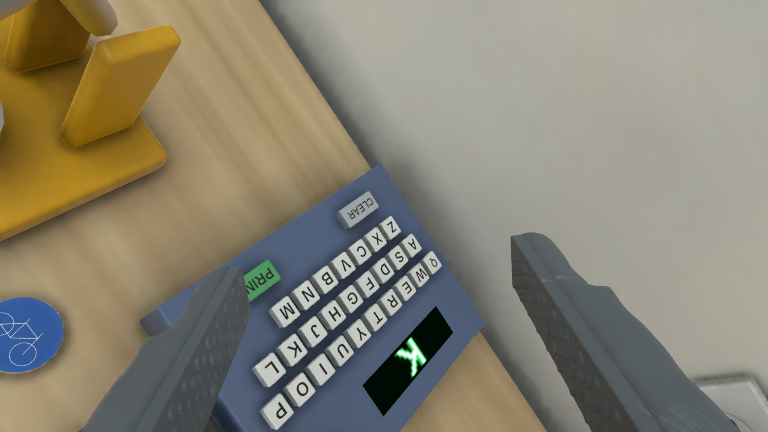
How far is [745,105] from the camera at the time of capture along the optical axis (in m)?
0.306

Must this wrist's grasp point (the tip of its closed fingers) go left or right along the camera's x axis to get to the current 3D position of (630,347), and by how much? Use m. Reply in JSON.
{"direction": "right", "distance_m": 0.048}

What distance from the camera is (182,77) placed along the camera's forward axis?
1.244 feet

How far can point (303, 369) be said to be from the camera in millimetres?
321

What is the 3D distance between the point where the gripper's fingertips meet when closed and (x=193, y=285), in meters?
0.167

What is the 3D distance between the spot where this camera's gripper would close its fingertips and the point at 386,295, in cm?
20.6

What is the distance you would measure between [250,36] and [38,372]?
27.8cm

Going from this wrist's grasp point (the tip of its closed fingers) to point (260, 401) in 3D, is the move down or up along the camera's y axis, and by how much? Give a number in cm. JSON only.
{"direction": "down", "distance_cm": 8.3}

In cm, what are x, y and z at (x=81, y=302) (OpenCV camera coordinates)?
(-16.2, 4.6, 29.3)

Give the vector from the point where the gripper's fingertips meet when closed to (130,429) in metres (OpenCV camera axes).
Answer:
(-0.044, 0.020, -0.069)

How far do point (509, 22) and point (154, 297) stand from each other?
0.281 metres

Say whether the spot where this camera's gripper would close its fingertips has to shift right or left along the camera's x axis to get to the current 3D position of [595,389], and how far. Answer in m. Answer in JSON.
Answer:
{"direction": "right", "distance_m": 0.040}

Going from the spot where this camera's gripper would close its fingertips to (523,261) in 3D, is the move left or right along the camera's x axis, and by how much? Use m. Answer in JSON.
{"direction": "right", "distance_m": 0.040}

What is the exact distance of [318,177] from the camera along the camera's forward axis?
1.389ft

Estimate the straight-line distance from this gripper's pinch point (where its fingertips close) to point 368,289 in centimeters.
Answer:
19.7

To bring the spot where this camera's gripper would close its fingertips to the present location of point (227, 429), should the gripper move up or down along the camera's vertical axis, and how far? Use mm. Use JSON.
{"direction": "down", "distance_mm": 97}

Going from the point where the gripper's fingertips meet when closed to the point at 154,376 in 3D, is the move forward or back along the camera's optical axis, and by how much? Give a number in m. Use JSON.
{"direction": "back", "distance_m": 0.055}

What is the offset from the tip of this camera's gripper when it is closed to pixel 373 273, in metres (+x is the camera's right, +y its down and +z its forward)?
(-0.006, 0.021, 0.208)

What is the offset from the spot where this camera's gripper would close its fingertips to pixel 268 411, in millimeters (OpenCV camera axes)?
(-60, 86, 125)
